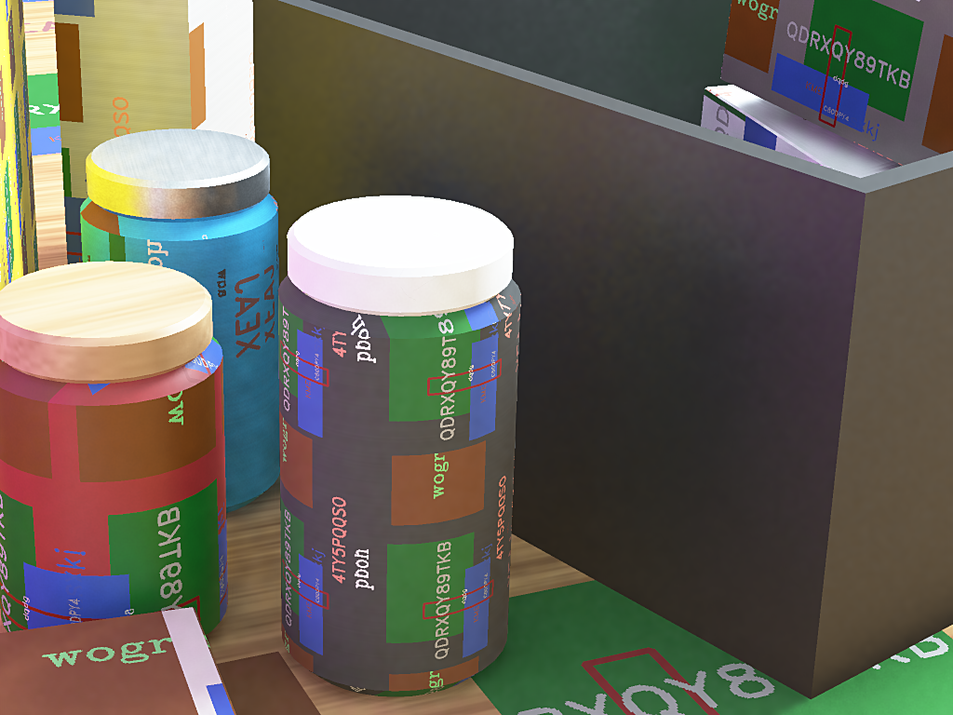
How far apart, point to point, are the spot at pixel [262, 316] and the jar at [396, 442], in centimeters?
Approximately 14.5 centimeters.
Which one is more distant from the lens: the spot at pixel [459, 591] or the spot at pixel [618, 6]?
The spot at pixel [618, 6].
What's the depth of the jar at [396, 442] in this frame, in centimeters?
Approximately 60.9 centimeters.
